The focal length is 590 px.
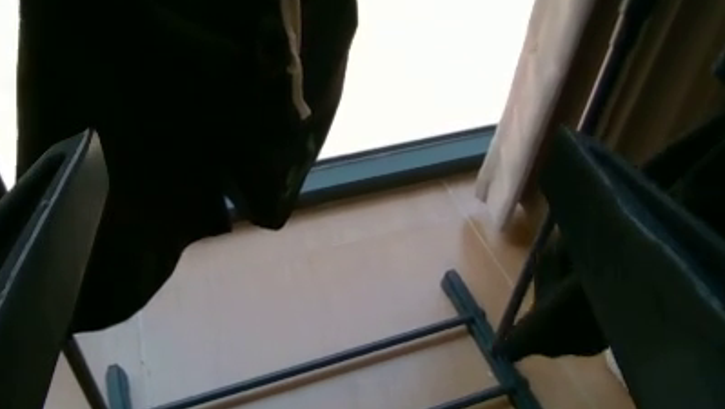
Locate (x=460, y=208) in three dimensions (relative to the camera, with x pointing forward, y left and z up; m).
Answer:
(1.551, -0.242, -0.007)

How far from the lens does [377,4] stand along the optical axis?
1.31m

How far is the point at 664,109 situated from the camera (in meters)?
1.35

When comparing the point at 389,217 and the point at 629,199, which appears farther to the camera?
the point at 389,217

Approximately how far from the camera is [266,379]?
3.916ft

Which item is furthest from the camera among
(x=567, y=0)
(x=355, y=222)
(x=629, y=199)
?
(x=355, y=222)

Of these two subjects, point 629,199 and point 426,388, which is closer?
point 629,199

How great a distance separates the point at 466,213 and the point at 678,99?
52.1 cm

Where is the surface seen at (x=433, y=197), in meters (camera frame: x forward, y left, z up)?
(1.572, -0.176, 0.020)

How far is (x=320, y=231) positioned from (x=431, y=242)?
269 millimetres

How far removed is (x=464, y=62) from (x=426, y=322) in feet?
2.12

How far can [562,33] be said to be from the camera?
1.14 m

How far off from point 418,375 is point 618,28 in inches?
30.43

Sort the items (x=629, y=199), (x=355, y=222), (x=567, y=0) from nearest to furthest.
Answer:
(x=629, y=199), (x=567, y=0), (x=355, y=222)

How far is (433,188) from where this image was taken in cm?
159.1

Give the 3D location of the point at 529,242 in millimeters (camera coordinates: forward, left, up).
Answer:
(1503, -397, -90)

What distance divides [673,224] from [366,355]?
1.14 m

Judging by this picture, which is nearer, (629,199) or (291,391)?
(629,199)

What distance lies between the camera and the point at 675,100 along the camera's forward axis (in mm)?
1334

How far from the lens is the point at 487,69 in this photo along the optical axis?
1553mm

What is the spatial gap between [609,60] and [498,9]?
698mm

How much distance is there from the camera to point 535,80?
1.23m

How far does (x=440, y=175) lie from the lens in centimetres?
161.0
